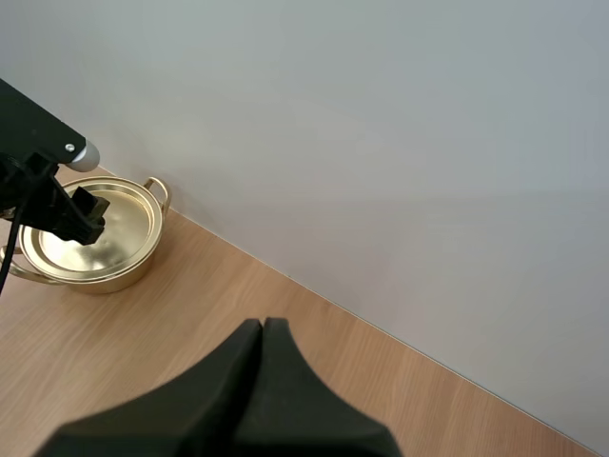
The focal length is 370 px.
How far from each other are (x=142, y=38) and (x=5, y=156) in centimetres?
18.1

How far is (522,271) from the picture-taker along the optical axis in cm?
34.9

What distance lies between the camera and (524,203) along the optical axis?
300 millimetres

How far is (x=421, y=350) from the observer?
542mm

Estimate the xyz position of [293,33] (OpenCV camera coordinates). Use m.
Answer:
(-0.011, -0.161, 0.297)

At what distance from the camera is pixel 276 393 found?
6.9 centimetres

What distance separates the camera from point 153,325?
50.1 cm

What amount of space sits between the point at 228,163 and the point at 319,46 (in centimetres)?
20.7

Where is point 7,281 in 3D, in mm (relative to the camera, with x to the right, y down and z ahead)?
(-412, 68, 502)

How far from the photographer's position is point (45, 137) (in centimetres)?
30.8

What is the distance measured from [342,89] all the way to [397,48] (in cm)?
5.9

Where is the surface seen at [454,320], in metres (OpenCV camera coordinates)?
(0.182, 0.109, 0.453)

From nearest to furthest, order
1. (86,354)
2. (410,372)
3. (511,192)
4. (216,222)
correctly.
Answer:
1. (511,192)
2. (86,354)
3. (410,372)
4. (216,222)

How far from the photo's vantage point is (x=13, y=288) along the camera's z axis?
1.633 ft

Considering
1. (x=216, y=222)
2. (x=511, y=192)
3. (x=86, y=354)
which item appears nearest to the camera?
(x=511, y=192)

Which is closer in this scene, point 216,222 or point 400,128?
point 400,128

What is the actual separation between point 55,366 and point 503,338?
21.37 inches

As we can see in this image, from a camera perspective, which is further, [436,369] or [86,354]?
[436,369]

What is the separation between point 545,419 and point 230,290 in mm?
479

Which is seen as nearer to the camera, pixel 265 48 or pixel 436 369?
pixel 265 48

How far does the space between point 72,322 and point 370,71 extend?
478mm

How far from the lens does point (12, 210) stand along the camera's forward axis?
1.059ft

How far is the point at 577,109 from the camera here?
237 millimetres
